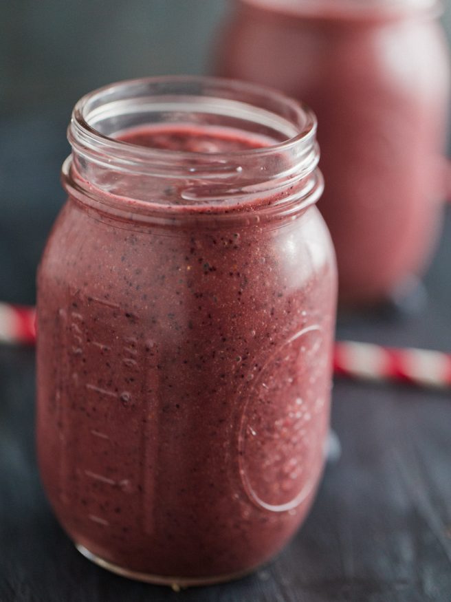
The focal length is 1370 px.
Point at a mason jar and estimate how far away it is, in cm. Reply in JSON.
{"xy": [185, 328], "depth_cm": 35.2}
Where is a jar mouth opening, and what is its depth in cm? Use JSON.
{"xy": [188, 111], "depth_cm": 40.4}
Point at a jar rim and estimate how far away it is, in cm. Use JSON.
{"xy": [184, 166], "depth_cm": 34.5}
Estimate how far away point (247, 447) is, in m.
0.371
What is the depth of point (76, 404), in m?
0.372
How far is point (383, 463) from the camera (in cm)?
45.7
